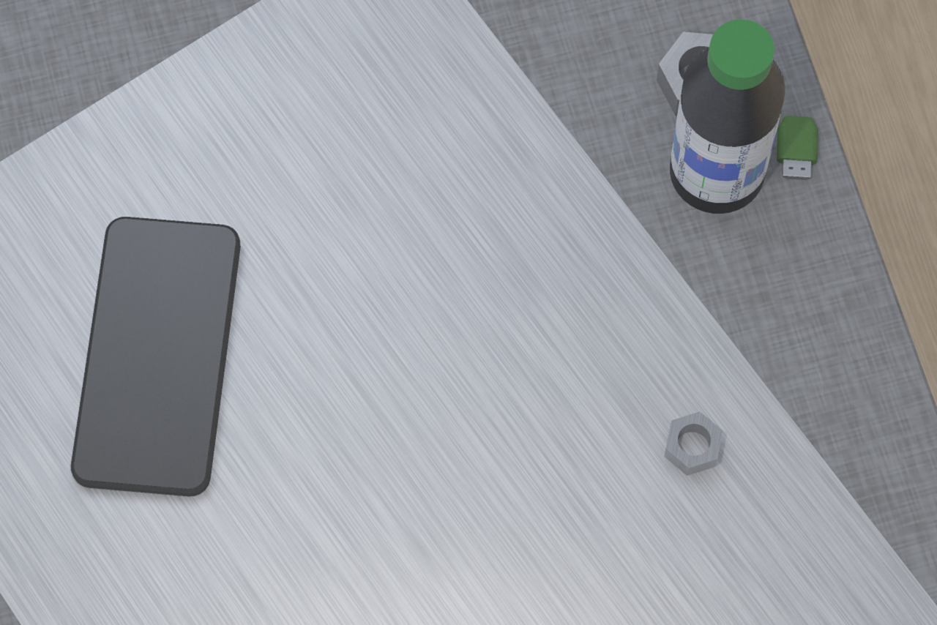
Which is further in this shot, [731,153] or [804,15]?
[804,15]

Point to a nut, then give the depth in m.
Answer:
[701,428], 1.310 m

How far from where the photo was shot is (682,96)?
127.7 centimetres

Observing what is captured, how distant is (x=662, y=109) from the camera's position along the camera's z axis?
1379 mm

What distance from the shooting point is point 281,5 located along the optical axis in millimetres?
1401

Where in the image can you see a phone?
[156, 356]

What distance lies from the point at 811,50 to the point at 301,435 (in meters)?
1.055

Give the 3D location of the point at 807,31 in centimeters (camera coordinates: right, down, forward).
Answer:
(28.9, -23.9, 227.1)

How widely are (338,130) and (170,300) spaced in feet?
0.416

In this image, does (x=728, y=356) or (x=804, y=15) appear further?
(x=804, y=15)

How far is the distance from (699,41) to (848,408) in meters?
0.205

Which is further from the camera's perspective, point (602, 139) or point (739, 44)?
point (602, 139)

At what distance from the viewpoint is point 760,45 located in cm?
123.3

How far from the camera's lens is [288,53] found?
1.392 metres

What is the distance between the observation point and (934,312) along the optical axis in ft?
7.163

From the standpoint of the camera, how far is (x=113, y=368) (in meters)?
1.324

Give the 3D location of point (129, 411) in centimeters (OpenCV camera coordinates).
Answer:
(-16.7, 4.9, 131.7)

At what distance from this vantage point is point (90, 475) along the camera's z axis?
1.306m

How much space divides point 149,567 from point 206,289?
144mm
